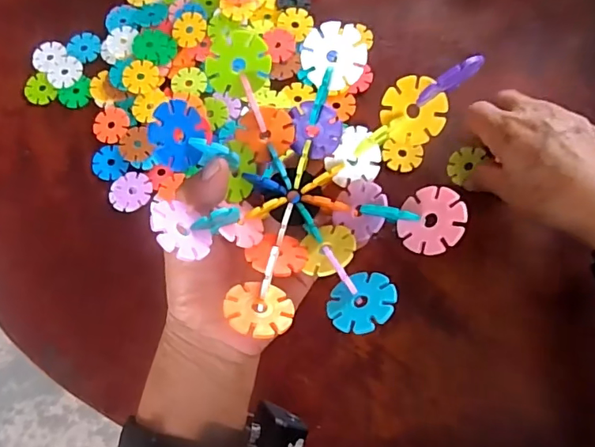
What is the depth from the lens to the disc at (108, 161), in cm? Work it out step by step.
Edge pixels: (98, 149), (118, 178)
Real size parallel to the image plane ≈ 3.0 cm
Size in pixels = √((118 - 98)² + (178 - 149)²) = 35 px
Focal length ≈ 490 px
Depth = focal length × real size / size in pixels = 490 × 3.0 / 35 = 42.0 cm
